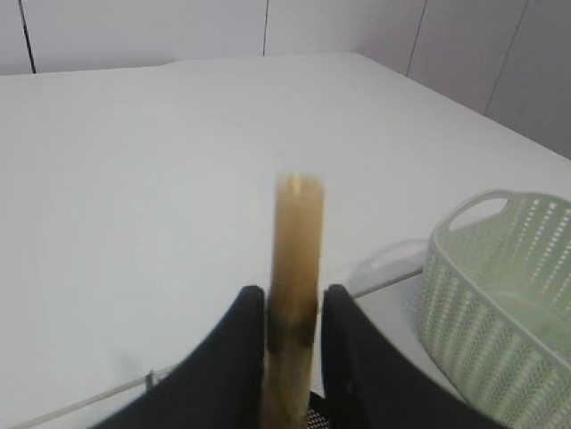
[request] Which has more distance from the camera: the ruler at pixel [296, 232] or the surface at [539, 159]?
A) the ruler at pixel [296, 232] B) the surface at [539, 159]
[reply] B) the surface at [539, 159]
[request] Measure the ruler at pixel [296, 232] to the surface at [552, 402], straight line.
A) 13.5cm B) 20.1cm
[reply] B) 20.1cm
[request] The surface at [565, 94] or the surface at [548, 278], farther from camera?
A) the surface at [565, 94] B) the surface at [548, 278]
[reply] A) the surface at [565, 94]
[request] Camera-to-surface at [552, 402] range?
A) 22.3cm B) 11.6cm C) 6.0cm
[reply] A) 22.3cm
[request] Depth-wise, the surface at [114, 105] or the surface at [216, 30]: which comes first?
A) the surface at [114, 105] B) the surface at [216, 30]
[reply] A) the surface at [114, 105]
